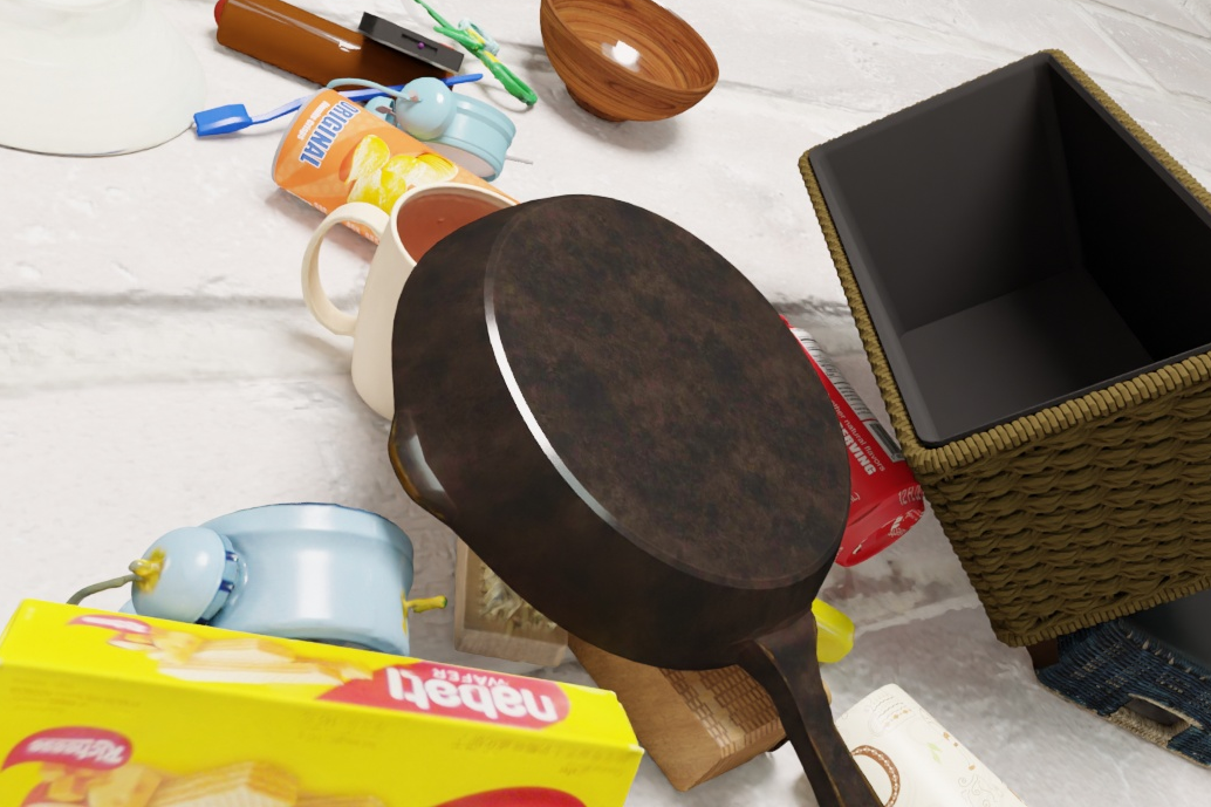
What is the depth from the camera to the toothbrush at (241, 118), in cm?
65.8
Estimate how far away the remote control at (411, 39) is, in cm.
71.0
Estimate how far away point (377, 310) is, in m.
0.48
